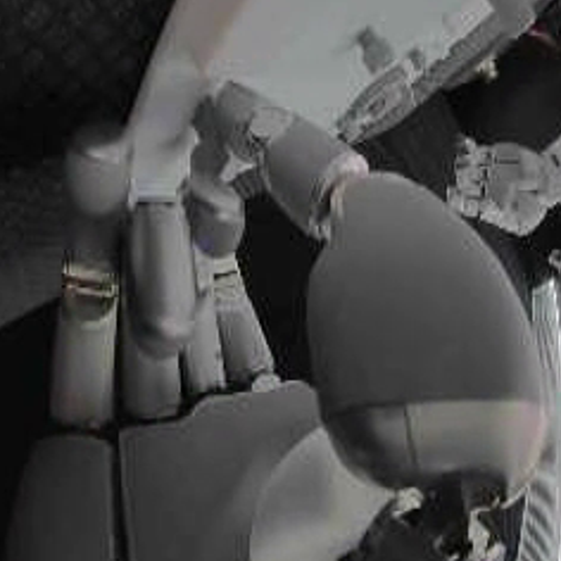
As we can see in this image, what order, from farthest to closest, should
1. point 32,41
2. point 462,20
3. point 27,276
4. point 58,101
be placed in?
point 462,20
point 27,276
point 58,101
point 32,41

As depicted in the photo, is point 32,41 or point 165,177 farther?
point 165,177

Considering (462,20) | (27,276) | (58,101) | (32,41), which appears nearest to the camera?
(32,41)

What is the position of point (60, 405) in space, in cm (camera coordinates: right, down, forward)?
(-6.3, 3.2, 8.0)

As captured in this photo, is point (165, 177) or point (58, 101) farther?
point (165, 177)

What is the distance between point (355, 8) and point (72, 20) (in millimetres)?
88

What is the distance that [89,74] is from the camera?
7.4 cm

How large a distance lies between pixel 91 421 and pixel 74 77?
0.260 ft

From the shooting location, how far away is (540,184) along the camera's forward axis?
12.60 inches

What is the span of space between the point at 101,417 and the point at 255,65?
0.318 ft

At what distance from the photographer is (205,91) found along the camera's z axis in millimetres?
110

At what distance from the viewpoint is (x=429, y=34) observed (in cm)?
21.4

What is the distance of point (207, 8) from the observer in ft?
0.216

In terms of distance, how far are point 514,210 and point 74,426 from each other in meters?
0.458

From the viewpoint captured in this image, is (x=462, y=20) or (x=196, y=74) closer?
(x=196, y=74)

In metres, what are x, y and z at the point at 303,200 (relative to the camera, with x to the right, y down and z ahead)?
(0.006, -0.018, 0.089)

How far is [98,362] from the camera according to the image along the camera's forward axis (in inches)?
3.41

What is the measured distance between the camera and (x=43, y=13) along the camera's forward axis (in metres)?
0.049

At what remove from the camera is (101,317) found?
89 mm

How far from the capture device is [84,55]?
0.222ft

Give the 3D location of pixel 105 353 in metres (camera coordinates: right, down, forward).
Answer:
(-0.052, 0.019, 0.089)

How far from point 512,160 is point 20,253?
48.9cm

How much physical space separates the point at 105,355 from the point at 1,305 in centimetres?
13.4
